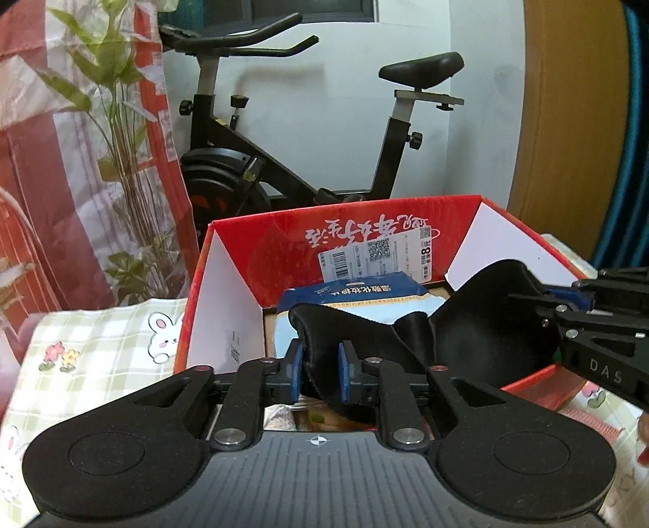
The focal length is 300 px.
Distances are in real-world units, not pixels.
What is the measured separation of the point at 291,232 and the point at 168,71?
3.300ft

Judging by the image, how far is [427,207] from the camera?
310mm

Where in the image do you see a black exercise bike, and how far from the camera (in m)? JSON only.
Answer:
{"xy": [243, 162], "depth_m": 0.863}

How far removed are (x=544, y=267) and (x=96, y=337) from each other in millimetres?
529

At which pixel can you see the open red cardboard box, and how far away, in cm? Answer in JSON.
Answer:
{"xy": [283, 252], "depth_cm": 30.9}

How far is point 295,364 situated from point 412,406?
0.051 m

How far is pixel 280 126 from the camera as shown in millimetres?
1058

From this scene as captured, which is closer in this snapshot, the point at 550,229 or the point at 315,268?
the point at 315,268

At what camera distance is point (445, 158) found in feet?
3.529

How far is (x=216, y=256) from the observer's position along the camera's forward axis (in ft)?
0.854

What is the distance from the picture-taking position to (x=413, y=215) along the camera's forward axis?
0.312m

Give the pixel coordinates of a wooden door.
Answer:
(568, 121)

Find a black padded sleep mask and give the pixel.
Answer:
[466, 329]

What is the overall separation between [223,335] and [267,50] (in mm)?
1042

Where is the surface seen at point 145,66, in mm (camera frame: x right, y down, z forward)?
(-437, -519, 528)

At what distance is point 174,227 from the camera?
77.4cm

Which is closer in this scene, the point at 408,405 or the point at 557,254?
the point at 408,405

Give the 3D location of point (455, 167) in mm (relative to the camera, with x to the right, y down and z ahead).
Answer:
(500, -403, 1007)

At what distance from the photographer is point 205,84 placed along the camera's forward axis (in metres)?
0.730

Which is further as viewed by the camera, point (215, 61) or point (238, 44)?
point (215, 61)

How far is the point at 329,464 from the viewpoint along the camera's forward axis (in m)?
0.052

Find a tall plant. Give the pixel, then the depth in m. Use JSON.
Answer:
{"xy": [125, 142], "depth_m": 0.533}
